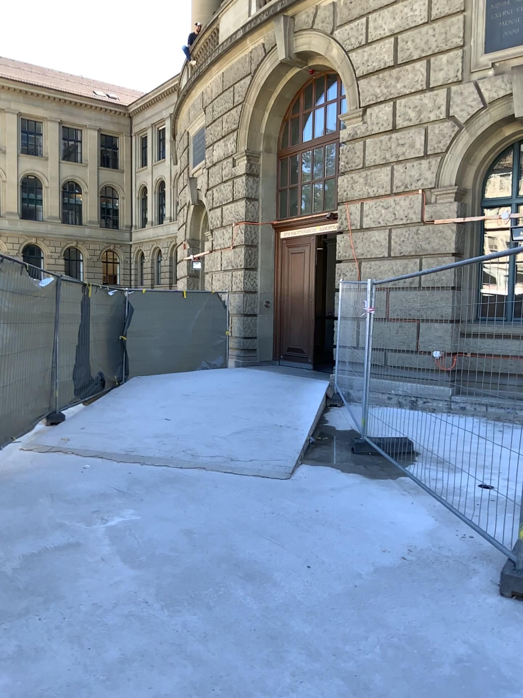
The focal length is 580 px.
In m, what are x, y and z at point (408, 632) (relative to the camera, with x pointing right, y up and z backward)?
(0.69, -1.35, -2.75)

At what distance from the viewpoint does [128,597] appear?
2.99 metres

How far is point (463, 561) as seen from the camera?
141 inches

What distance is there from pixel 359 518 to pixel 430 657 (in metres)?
1.73

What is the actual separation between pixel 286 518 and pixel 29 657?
213 centimetres

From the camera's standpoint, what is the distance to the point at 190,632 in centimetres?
267

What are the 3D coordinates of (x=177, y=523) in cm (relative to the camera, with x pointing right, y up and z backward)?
(-60, -124, -407)

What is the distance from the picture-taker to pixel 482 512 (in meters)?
3.85

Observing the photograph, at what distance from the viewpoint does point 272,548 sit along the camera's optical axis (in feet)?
12.1

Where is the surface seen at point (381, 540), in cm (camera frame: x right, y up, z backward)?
(80, -129, -388)

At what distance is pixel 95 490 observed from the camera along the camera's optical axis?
4.72m

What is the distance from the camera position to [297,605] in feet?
9.69

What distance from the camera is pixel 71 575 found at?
3219mm

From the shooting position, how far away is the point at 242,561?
3.46 m
